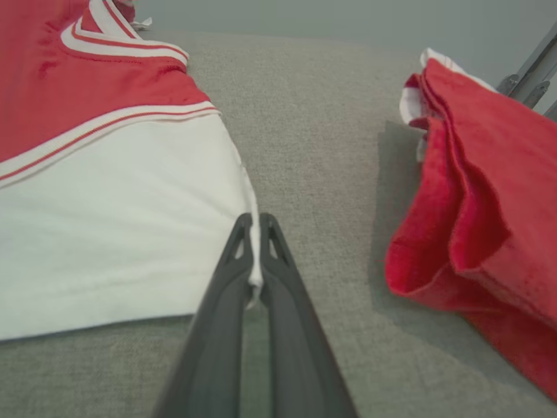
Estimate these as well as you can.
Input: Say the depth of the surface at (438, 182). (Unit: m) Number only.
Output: 0.110
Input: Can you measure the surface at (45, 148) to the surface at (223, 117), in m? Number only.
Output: 0.101
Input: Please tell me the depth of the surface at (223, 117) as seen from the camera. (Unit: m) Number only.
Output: 0.184
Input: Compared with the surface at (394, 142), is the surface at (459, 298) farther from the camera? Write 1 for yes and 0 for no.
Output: 0
